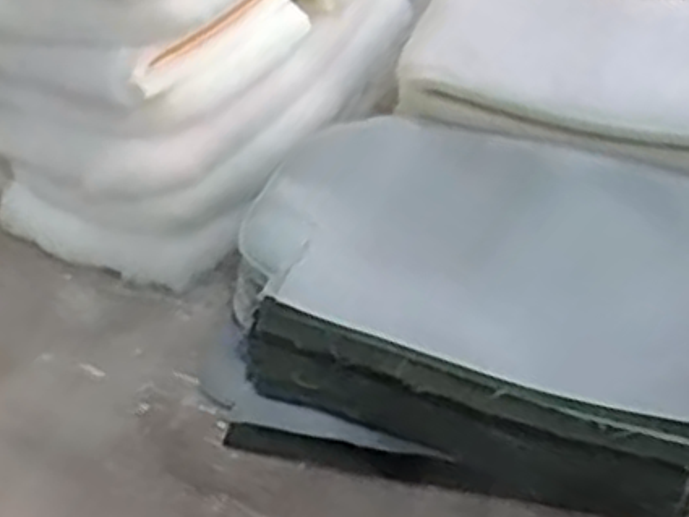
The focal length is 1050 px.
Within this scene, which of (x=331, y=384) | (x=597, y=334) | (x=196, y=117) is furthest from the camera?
(x=196, y=117)

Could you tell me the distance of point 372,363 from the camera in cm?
81.7

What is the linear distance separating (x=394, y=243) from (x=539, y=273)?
0.378 ft

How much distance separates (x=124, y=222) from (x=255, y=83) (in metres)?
0.182

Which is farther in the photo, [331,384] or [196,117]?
[196,117]

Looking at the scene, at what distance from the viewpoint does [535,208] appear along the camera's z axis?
85.0 cm

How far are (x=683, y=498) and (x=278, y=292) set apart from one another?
351 millimetres

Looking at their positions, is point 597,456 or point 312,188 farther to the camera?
point 312,188

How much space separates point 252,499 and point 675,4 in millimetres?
633

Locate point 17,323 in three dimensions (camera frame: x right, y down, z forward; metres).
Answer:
(-0.314, 0.063, 1.024)

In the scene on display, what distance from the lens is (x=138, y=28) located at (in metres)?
0.823

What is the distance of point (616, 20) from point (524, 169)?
24.7 cm

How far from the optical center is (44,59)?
2.959 feet

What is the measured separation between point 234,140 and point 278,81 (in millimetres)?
80

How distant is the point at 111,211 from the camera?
98.8 centimetres

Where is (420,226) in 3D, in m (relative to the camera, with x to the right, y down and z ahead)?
(0.061, -0.026, 0.838)

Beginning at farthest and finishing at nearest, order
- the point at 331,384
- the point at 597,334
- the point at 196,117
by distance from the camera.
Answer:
1. the point at 196,117
2. the point at 331,384
3. the point at 597,334

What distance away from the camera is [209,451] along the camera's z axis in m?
0.895

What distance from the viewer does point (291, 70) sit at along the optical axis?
1.055 m

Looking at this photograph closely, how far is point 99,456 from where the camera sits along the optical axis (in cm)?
90.6

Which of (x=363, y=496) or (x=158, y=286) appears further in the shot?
(x=158, y=286)

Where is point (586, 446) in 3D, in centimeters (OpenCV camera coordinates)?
(18.0, 14.0, 77.2)

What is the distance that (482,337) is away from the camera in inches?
31.11
